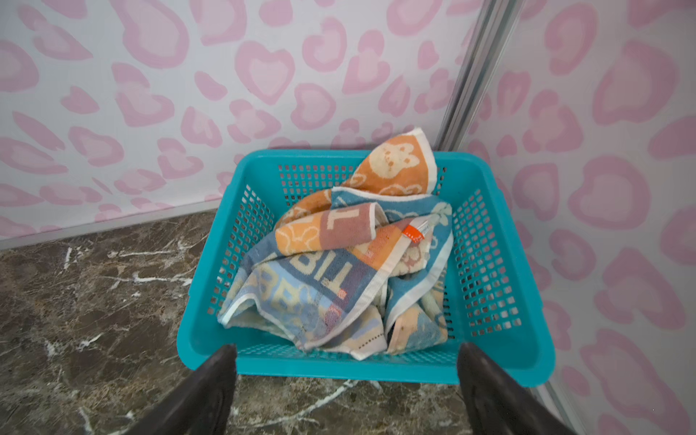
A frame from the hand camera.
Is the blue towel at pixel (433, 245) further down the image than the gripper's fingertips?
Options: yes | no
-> no
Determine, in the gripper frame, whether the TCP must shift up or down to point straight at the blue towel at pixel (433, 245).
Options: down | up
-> down
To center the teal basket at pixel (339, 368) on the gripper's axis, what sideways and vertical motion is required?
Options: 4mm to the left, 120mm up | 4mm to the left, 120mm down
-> 4mm to the left, 120mm down
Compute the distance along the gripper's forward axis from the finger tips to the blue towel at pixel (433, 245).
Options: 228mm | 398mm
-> 228mm
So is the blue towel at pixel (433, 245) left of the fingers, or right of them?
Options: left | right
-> right
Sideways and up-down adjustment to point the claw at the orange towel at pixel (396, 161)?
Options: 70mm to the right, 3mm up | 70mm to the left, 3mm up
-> 70mm to the right, 3mm up
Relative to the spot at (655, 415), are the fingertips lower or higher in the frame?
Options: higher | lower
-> higher
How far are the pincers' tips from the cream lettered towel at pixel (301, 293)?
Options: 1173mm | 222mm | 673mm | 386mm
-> 222mm
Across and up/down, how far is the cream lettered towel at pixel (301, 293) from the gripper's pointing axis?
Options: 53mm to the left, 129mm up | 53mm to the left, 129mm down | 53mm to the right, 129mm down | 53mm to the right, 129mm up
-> 53mm to the left, 129mm down
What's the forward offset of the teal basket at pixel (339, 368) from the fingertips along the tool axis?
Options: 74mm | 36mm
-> 74mm
